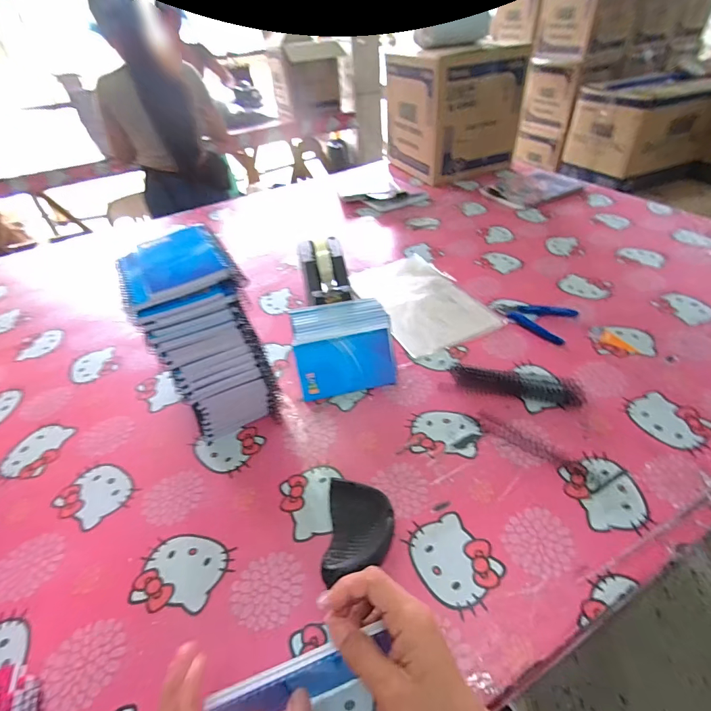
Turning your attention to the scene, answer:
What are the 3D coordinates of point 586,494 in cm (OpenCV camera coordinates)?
(24.4, 14.7, 40.4)

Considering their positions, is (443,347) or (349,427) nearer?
(349,427)

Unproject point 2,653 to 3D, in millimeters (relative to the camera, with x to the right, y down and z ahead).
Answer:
(-315, 267, 342)

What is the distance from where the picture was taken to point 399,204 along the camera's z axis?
39.52 inches

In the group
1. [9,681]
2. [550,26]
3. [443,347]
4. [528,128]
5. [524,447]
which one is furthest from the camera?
[528,128]

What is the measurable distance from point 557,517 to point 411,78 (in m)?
1.113

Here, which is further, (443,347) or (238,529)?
(443,347)

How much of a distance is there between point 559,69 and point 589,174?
520mm

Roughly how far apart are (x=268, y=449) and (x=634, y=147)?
2019mm

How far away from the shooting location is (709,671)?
3.001ft

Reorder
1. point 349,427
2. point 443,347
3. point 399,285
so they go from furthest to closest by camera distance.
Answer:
point 399,285 > point 443,347 > point 349,427

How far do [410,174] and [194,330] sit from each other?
97.7 cm

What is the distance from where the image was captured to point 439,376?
54.1 cm

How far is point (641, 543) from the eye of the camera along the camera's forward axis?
1.206 ft

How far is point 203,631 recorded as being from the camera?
0.342 metres

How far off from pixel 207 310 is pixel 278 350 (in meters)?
0.234

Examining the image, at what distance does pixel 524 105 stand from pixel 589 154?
54.3 cm

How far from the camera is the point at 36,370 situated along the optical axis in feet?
2.069

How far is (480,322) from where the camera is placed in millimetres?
620

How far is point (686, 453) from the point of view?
1.405ft

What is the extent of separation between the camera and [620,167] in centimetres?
161.3

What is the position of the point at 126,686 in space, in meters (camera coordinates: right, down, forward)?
(-0.192, 0.277, 0.321)

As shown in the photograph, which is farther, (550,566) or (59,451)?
(59,451)
